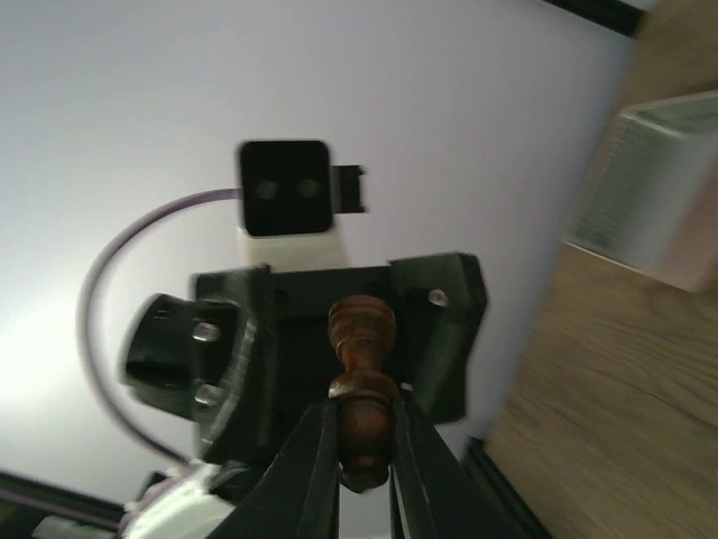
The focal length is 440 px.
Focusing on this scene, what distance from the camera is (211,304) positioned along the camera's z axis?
0.502 feet

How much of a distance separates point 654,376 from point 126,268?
2.300 feet

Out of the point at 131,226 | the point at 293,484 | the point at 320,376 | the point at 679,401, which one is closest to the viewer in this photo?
the point at 293,484

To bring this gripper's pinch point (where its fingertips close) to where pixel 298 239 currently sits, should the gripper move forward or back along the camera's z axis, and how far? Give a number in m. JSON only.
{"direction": "forward", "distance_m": 0.099}

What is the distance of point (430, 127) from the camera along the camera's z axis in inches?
27.57

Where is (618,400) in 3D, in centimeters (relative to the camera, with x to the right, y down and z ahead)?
(26.5, 13.2, 43.8)

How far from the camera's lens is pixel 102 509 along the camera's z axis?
724 mm

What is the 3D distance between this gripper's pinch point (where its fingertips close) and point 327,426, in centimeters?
1.9

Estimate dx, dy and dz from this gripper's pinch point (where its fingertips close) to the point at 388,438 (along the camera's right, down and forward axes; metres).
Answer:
(0.005, -0.001, -0.009)

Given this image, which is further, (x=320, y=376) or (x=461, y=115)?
(x=461, y=115)

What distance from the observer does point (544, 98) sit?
710mm

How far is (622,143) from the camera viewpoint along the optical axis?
525 mm

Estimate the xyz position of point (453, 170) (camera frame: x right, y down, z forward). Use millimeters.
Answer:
(157, -160, 707)

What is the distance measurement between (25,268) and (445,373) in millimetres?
766

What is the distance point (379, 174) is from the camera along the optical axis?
2.294ft

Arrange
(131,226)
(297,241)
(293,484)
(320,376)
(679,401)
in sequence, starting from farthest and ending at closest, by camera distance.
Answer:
(131,226) → (679,401) → (297,241) → (320,376) → (293,484)

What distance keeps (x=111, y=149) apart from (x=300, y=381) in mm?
653

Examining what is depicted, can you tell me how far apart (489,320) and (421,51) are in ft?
1.472

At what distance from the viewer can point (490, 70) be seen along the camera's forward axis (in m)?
0.702

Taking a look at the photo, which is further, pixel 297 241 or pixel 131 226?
pixel 131 226

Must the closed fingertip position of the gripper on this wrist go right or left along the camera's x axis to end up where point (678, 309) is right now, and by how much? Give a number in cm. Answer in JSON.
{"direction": "right", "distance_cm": 30.0}

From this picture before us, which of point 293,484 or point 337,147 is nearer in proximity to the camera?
point 293,484

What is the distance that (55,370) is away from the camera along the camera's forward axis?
26.91 inches

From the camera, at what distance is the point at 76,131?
2.177 feet

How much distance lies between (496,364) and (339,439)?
0.696 metres

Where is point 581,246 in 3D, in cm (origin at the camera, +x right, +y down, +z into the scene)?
(28.0, -2.9, 54.2)

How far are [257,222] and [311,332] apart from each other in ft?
0.174
